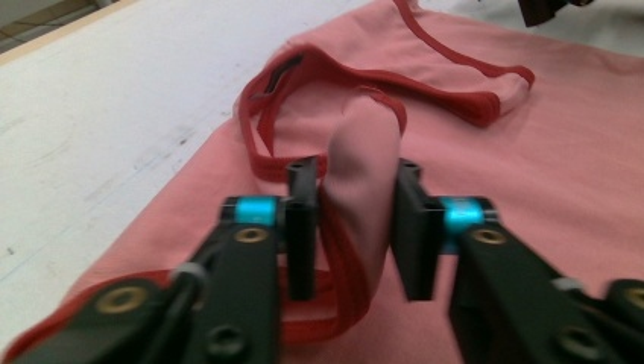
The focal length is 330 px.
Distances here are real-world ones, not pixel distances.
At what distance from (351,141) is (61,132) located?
210mm

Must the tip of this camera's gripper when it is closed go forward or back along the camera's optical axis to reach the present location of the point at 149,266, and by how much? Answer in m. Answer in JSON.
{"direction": "forward", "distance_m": 0.022}

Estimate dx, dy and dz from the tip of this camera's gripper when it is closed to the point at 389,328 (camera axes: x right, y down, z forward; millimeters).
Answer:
(15, 53, 11)

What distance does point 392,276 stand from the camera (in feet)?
0.440

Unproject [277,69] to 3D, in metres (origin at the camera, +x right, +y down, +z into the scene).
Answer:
(-0.026, -0.067, 0.194)

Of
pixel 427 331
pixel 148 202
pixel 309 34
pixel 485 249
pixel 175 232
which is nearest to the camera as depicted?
pixel 485 249

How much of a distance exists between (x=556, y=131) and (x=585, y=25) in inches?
5.24

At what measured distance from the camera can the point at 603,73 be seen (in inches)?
8.18

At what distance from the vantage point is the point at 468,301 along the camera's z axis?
6.9cm

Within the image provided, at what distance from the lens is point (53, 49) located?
0.934ft

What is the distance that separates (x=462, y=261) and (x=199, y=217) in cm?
12.3

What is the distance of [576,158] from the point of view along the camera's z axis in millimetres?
169

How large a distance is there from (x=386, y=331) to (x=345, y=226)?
0.056 metres

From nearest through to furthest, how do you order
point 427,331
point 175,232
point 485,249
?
1. point 485,249
2. point 427,331
3. point 175,232

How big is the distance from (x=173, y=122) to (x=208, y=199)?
0.247ft

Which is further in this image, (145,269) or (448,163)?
(448,163)

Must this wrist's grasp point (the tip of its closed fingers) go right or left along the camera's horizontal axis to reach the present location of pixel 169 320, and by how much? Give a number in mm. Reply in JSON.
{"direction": "left", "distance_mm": 36}

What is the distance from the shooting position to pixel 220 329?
4.9 centimetres

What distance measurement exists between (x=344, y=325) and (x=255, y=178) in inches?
3.74

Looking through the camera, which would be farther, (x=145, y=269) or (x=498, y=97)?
(x=498, y=97)

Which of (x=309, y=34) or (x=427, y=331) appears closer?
(x=427, y=331)

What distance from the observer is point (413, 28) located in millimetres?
246

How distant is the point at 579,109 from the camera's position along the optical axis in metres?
0.190

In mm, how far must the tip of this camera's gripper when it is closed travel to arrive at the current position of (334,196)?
20

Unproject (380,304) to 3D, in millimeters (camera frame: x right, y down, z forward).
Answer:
(23, 48, 129)

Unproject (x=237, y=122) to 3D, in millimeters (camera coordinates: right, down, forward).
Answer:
(-50, -36, 195)

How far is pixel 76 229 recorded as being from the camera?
0.161 meters
